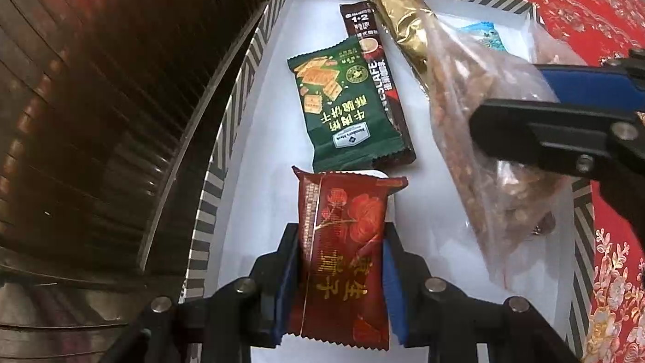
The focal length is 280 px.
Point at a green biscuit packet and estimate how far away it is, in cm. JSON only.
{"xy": [338, 103], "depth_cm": 17.1}
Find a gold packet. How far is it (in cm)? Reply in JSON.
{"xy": [407, 20], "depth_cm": 16.7}
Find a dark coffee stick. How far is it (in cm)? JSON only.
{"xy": [380, 71], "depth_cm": 18.1}
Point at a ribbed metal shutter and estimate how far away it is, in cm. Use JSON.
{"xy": [113, 48], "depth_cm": 23.4}
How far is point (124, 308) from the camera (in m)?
0.318
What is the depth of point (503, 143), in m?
0.073
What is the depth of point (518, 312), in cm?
5.9
